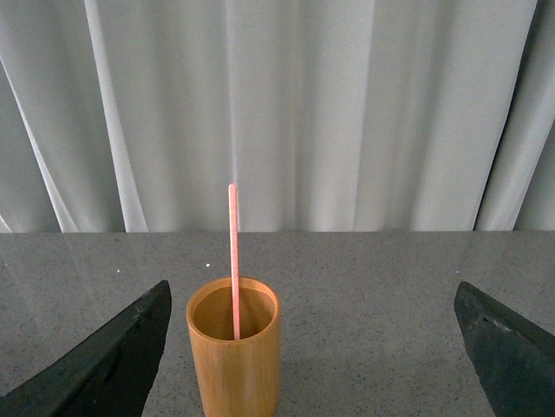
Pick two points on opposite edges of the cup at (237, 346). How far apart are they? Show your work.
Physical span ≈ 7.3 cm
Opposite edges: (192, 346), (278, 346)
Apparent span = 278 - 192 = 86 px
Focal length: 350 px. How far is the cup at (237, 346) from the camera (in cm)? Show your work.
Depth = focal length × physical span / apparent span = 350 × 7.3 / 86 = 29.7 cm
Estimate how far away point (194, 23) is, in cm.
48.7
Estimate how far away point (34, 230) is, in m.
0.65
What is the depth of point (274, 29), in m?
0.47
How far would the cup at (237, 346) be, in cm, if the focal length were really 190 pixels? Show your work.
Depth = focal length × physical span / apparent span = 190 × 7.3 / 86 = 16.1 cm
